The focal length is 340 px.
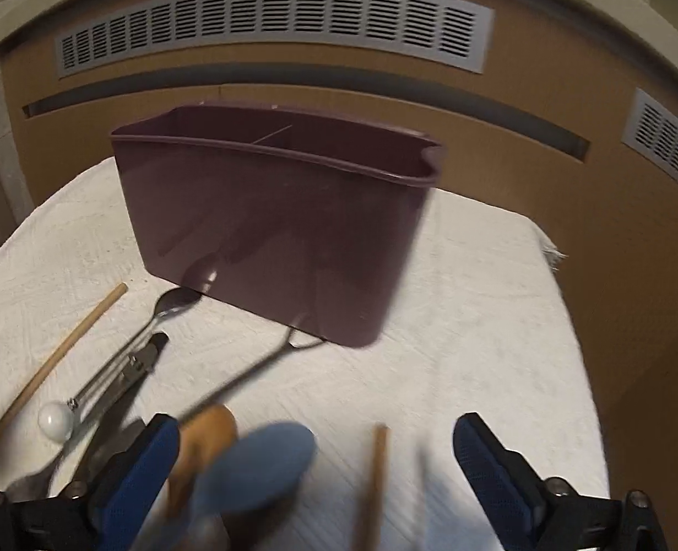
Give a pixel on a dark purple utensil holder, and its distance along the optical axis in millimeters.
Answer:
(280,219), 149 millimeters

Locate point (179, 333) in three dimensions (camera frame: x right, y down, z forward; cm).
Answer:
(-9.4, 3.2, 18.2)

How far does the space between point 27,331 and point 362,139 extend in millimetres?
260

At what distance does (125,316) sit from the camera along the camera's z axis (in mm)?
185

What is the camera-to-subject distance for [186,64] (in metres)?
0.327

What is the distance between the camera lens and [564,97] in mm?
276

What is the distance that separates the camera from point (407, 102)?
331 millimetres

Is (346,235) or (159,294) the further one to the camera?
(159,294)

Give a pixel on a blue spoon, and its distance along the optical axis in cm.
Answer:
[253,473], 11.4 cm

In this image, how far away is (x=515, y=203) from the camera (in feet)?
1.213

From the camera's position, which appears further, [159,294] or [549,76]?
[549,76]

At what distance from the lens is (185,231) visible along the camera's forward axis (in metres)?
0.176

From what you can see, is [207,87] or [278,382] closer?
[278,382]

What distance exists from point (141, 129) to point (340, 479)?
23.2cm

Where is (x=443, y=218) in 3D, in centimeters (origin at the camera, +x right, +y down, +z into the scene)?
(10.3, -5.8, 32.3)

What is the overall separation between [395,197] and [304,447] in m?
0.111

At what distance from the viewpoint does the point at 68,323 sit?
0.173m

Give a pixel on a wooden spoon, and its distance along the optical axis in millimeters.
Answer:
[204, 440], 130 millimeters

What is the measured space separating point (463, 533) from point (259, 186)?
0.181 metres

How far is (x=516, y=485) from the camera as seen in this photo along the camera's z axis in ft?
0.212
